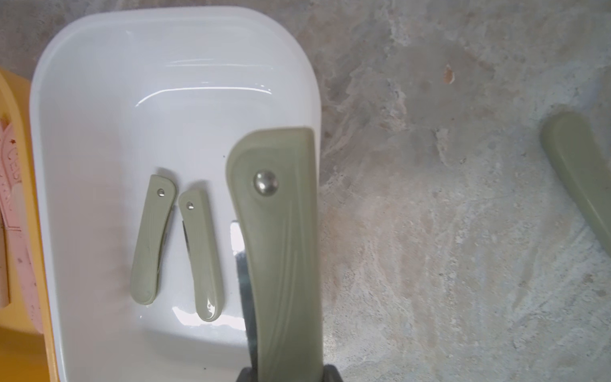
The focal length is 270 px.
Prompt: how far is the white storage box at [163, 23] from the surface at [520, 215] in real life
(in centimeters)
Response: approx 25.4 centimeters

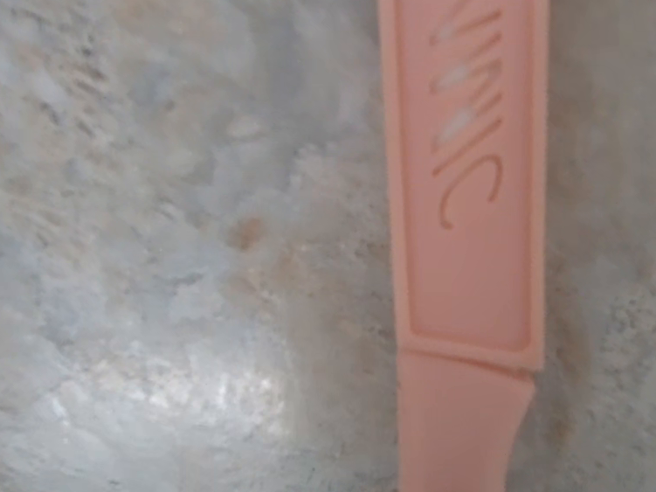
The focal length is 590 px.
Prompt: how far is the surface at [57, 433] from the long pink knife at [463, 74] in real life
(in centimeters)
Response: approx 8.3 centimeters

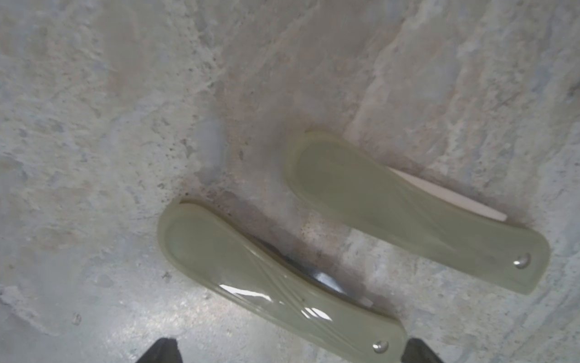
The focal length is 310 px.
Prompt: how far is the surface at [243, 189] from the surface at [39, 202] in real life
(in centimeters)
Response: approx 6.8 centimeters

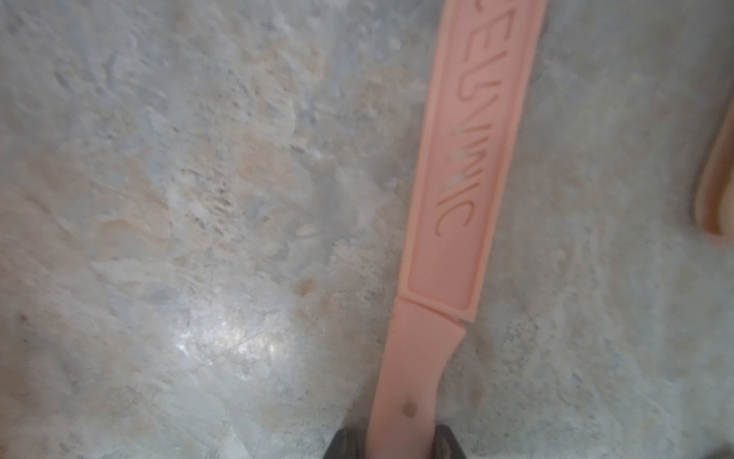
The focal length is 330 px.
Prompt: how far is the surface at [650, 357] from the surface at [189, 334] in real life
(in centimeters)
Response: approx 12.6 centimeters

